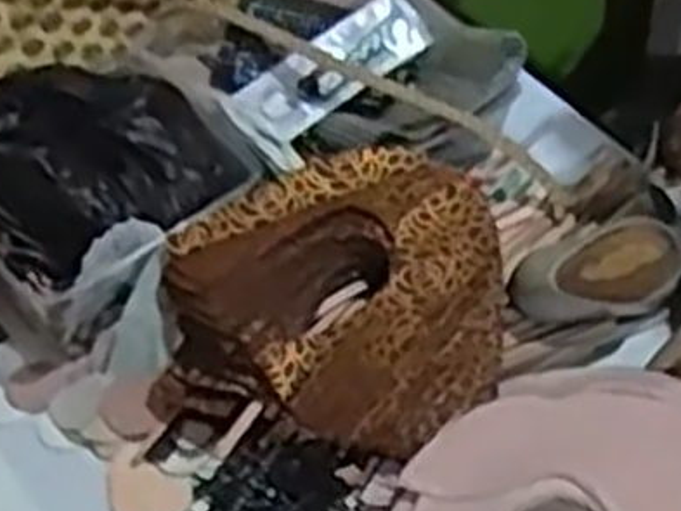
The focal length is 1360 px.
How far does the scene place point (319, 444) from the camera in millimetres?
757

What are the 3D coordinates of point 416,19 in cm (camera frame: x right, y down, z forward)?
(5.3, -16.4, 94.3)

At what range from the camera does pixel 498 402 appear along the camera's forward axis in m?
0.722

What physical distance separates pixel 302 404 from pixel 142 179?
0.177 meters

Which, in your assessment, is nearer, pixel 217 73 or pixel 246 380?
pixel 246 380

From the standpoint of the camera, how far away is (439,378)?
28.63 inches

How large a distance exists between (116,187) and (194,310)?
100 mm

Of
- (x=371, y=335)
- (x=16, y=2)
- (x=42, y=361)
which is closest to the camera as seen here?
(x=371, y=335)

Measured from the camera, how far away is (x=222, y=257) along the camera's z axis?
2.567 ft

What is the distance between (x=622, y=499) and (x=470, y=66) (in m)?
0.337

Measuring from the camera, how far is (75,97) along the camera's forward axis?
834 millimetres

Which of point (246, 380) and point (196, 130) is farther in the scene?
point (196, 130)

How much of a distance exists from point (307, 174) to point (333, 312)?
3.35 inches

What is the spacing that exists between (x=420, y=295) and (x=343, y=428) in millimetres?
86

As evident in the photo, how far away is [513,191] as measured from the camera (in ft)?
2.902

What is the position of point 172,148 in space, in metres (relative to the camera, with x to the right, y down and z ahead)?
(-0.101, -0.065, 0.837)

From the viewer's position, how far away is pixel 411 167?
0.812 m

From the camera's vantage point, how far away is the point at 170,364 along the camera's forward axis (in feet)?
2.591

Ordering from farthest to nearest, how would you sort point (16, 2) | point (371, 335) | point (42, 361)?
point (16, 2), point (42, 361), point (371, 335)

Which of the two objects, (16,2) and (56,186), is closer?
(56,186)

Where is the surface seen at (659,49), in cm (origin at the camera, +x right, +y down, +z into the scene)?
(27.6, -17.9, 115.9)

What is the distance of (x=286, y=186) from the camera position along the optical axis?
0.806 m

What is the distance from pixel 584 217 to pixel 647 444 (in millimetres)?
210
